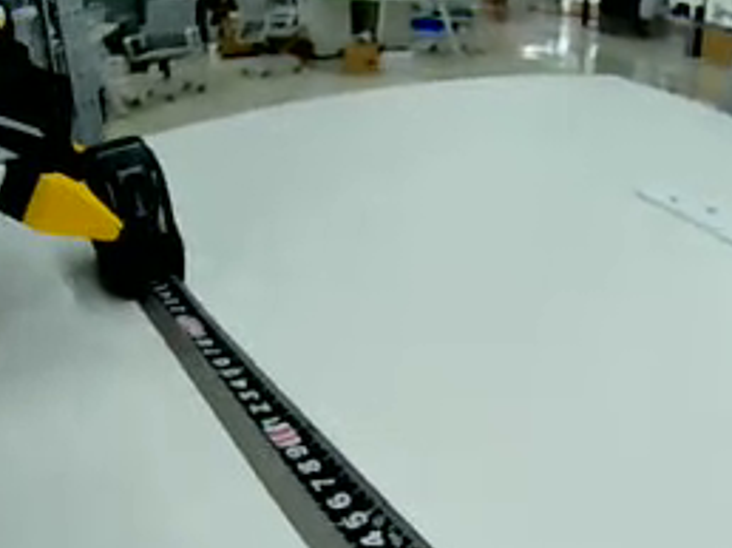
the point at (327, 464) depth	21 centimetres
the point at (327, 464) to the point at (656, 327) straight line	19 centimetres
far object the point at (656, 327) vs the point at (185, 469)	The point at (656, 327)
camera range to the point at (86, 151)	33 centimetres
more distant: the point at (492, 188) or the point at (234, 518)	The point at (492, 188)
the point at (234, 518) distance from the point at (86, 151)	25 centimetres
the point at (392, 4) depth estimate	477 centimetres
